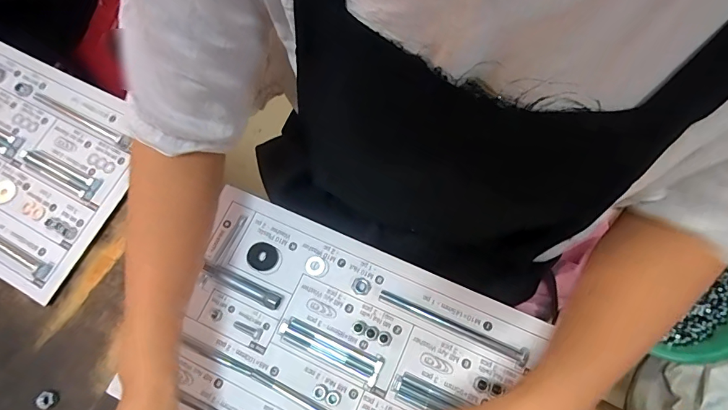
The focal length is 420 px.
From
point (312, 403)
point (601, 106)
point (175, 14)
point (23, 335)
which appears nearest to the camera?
point (601, 106)

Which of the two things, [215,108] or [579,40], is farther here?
[215,108]

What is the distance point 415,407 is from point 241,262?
0.747 feet

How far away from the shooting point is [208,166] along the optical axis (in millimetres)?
394

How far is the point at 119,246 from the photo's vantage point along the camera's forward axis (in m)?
0.478

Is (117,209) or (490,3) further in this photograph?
(117,209)

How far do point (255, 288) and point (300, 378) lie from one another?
10.2 centimetres

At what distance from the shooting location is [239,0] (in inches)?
10.95

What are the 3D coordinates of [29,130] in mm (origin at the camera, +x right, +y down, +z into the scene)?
(-419, -93, 532)

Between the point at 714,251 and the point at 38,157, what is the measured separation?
2.253 feet

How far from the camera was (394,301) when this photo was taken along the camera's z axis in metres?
0.435

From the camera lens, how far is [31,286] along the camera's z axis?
1.501 feet

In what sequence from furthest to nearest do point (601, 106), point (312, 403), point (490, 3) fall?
point (312, 403)
point (601, 106)
point (490, 3)

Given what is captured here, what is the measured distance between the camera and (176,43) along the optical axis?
0.294 meters

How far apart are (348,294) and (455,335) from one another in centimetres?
11.5

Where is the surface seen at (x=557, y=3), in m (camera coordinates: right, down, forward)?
(0.087, -0.091, 0.191)

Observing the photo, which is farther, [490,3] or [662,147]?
[662,147]

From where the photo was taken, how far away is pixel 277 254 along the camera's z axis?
45.6cm

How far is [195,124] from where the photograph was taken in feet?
1.180

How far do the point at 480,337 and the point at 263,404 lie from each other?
0.726 ft

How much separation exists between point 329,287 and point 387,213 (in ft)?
0.339

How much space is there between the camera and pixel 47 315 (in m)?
0.458

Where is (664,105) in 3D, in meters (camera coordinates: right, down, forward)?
(0.158, -0.052, 0.223)
